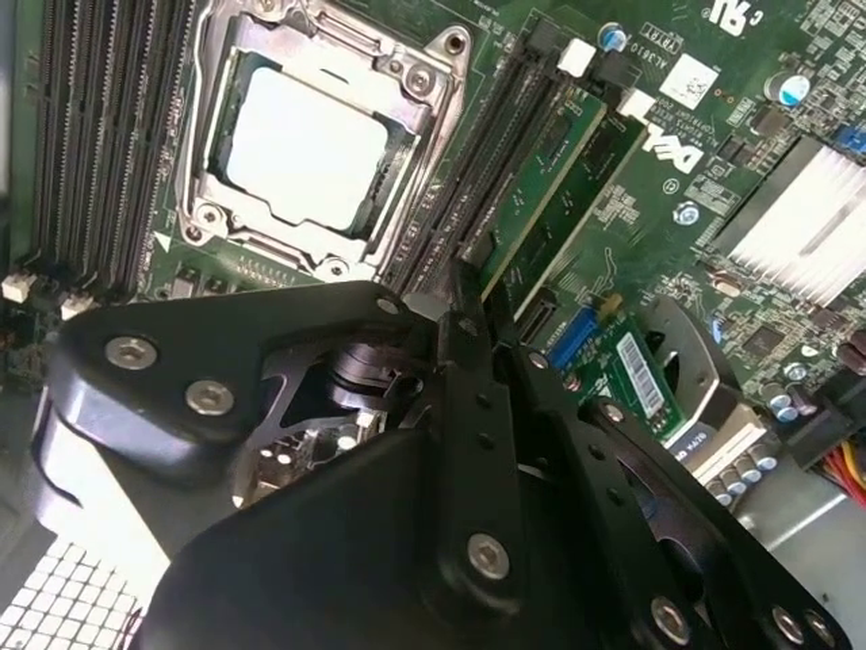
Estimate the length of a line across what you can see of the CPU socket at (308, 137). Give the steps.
Physical span ≈ 7.7 cm
Edge pixels: (192, 117), (438, 161)
Span in the image = sqrt((438 - 192)^2 + (161 - 117)^2) = 250 px
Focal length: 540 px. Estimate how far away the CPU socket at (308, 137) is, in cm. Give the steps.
Depth = focal length * physical span / span in the image = 540 * 7.7 / 250 = 16.6 cm
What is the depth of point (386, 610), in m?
0.061
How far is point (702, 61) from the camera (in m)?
0.154
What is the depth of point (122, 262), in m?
0.194
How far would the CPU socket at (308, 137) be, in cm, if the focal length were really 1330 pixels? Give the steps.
Depth = focal length * physical span / span in the image = 1330 * 7.7 / 250 = 41.0 cm
